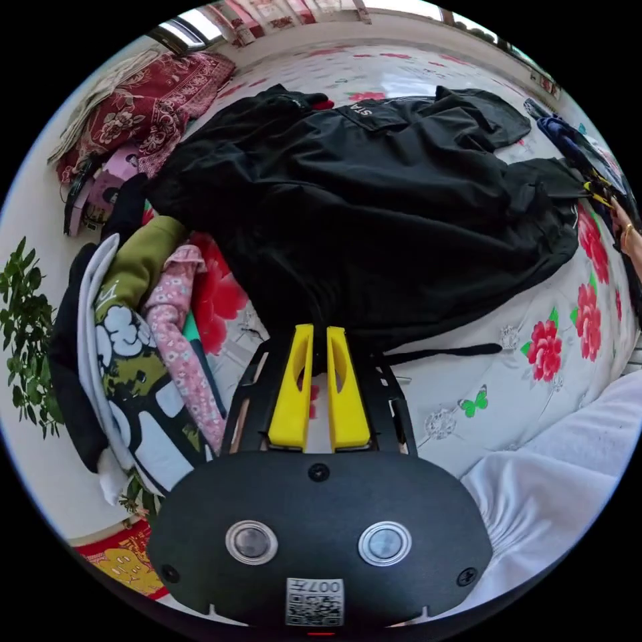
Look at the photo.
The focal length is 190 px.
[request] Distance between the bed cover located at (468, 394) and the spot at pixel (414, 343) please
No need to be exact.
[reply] 82 mm.
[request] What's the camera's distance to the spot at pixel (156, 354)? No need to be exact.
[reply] 147 mm.
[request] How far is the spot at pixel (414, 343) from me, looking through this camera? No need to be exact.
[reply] 172 mm.
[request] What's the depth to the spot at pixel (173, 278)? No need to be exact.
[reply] 186 mm.
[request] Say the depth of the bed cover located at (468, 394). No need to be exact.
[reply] 151 mm.
